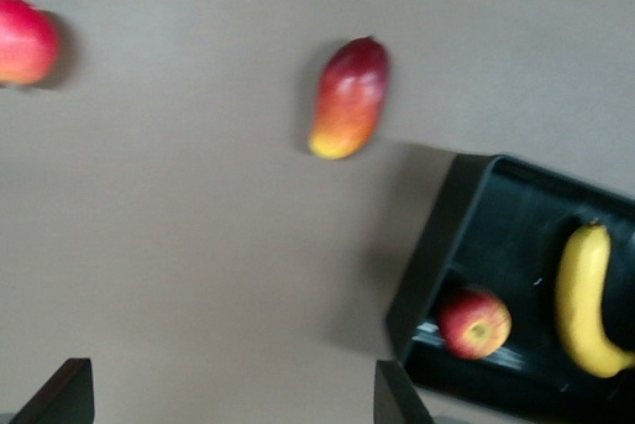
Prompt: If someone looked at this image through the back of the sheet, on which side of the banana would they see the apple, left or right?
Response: Right.

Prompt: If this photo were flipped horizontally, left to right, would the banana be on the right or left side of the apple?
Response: Left.

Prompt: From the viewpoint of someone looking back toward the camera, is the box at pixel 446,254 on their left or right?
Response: Left.

